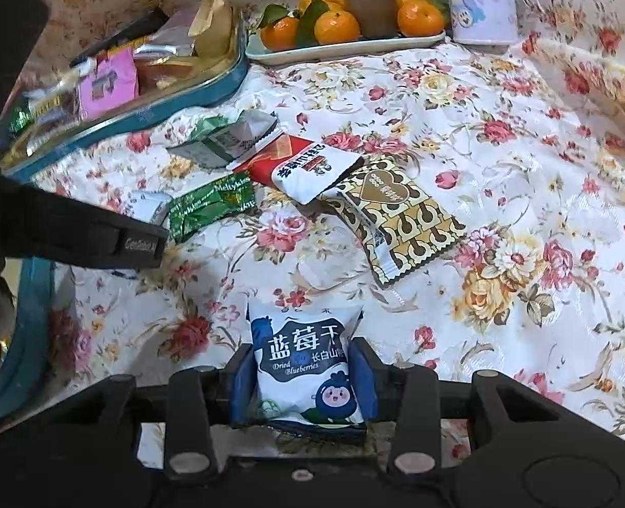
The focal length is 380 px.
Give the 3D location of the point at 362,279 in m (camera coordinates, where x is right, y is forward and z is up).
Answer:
(0.024, 0.184, -0.012)

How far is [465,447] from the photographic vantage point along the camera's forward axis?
0.125m

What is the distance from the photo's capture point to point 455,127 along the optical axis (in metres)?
0.236

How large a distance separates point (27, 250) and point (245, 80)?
10.66 inches

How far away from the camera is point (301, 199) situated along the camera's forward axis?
207 millimetres

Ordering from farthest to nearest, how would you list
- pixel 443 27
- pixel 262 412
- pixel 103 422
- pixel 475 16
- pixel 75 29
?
pixel 75 29, pixel 443 27, pixel 475 16, pixel 262 412, pixel 103 422

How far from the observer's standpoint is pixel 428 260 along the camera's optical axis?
181mm

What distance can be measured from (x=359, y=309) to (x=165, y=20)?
41.5 cm

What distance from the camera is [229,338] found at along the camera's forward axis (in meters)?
0.182

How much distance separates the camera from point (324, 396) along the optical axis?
122 mm

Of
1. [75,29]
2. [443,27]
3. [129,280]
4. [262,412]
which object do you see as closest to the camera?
[262,412]

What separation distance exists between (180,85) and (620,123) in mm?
355

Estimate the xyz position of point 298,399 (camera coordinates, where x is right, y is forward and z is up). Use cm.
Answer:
(-0.5, 12.2, -4.8)

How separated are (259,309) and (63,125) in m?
0.291

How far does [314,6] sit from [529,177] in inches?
9.71

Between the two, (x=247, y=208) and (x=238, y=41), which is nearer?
(x=247, y=208)

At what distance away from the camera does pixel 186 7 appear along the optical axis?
0.362 m

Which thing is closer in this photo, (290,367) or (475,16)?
(290,367)

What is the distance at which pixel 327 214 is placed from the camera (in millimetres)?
215

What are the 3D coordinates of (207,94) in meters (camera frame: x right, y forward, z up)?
(-0.089, 0.299, 0.136)

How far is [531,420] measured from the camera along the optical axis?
0.226 ft

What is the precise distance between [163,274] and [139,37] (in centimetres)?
33.7

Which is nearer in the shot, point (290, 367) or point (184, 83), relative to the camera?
point (290, 367)
